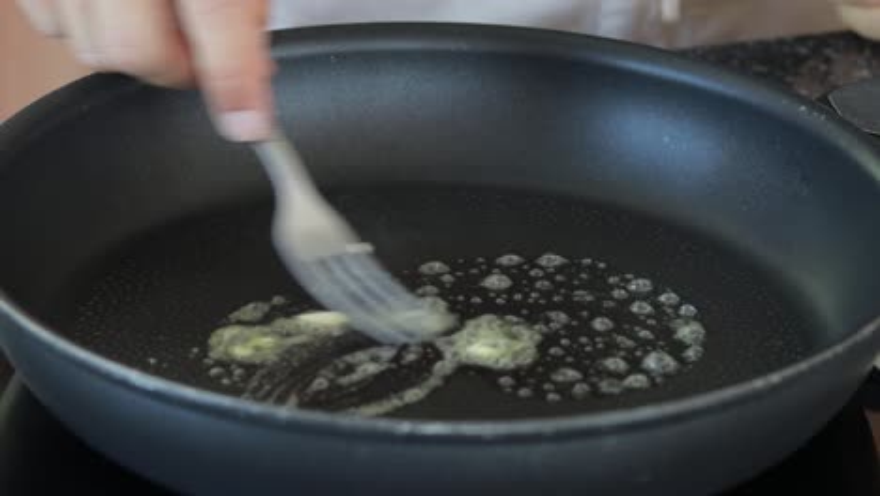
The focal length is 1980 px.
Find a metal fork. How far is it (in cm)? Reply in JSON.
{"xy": [339, 256], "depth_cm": 59.2}
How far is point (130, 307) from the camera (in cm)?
58.6
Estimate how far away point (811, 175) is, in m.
0.62
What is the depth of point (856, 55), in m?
0.77
